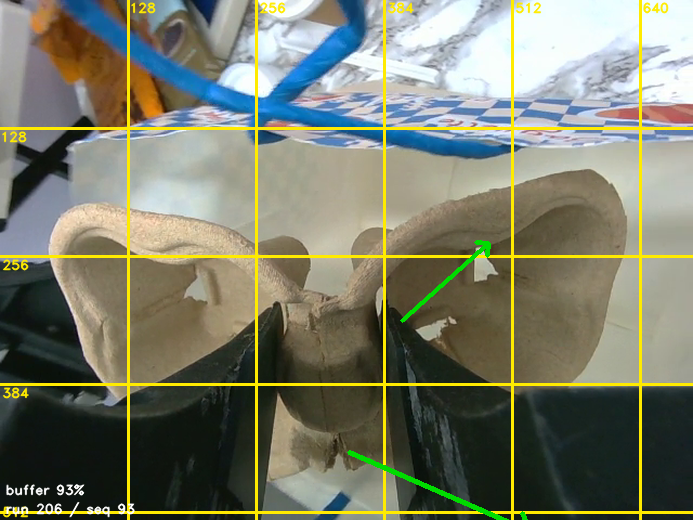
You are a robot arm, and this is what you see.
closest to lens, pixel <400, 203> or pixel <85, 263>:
Pixel <85, 263>.
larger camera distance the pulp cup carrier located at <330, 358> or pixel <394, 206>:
Pixel <394, 206>.
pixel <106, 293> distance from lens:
153 mm.
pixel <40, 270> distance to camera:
215 mm.
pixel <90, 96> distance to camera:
611 mm.
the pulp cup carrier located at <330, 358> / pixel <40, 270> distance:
178 mm.
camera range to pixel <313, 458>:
144 mm.
